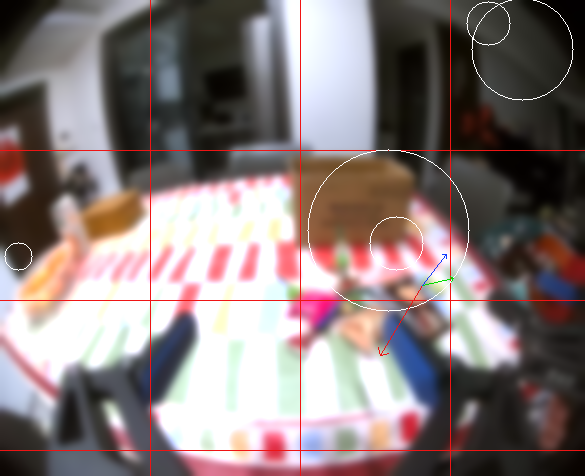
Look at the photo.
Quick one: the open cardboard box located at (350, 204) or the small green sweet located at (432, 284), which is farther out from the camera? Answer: open cardboard box
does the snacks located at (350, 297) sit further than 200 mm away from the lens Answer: yes
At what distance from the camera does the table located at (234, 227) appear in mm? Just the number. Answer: 531
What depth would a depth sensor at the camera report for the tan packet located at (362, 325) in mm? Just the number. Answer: 254
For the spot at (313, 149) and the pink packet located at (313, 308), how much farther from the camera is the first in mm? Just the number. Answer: 1170
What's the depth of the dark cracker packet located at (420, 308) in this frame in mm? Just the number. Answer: 283
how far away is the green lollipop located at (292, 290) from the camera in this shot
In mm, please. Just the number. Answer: 327
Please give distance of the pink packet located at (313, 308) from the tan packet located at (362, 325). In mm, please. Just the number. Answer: 66
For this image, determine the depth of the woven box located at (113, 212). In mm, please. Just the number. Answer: 519
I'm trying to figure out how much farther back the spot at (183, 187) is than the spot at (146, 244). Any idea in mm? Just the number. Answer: 362
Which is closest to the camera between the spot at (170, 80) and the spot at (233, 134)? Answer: spot at (170, 80)
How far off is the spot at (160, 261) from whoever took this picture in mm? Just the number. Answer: 437
